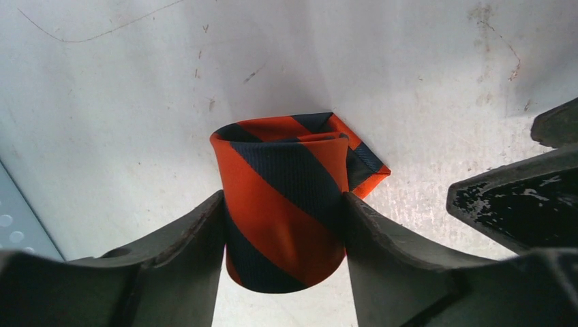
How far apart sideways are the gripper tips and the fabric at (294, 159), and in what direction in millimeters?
right 4 millimetres
